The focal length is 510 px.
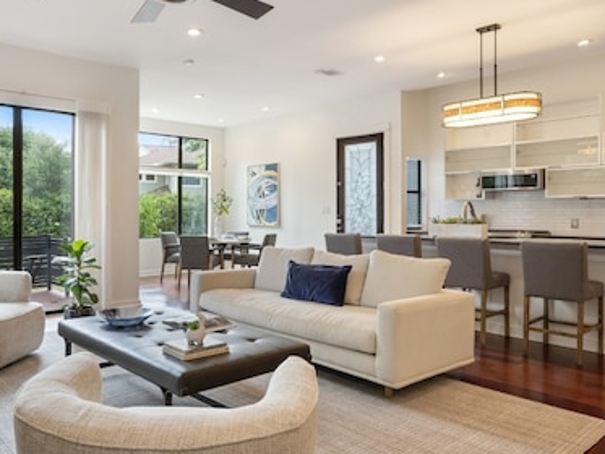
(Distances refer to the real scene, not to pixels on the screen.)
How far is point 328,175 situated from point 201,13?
14.6 ft

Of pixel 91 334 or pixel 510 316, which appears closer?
pixel 91 334

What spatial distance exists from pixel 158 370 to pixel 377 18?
3706 mm

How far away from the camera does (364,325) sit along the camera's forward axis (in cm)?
347

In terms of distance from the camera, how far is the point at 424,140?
7873 millimetres

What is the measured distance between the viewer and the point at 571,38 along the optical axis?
17.9 ft

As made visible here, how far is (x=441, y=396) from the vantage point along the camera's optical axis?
11.3 feet

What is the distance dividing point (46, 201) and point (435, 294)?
437cm

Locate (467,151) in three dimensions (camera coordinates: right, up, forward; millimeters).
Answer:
(2299, 1085, 7518)

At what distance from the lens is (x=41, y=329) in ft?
12.8

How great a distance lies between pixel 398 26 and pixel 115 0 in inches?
103

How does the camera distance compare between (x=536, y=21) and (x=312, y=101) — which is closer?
(x=536, y=21)

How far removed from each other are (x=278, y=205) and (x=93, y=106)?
4.27 metres

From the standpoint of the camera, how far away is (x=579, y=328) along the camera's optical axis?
4241 millimetres

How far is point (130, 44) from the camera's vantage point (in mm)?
5112

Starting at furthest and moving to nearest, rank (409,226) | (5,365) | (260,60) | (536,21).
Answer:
1. (409,226)
2. (260,60)
3. (536,21)
4. (5,365)

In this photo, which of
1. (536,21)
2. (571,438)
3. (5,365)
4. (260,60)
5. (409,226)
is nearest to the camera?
(571,438)

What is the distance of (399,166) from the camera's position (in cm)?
754

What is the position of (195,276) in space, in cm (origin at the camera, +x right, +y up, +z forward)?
(-101, -46, 469)

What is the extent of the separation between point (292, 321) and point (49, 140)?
3.78 metres

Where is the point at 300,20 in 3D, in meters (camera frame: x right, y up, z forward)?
(-0.03, 1.91, 4.64)

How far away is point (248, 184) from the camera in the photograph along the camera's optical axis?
9.78m
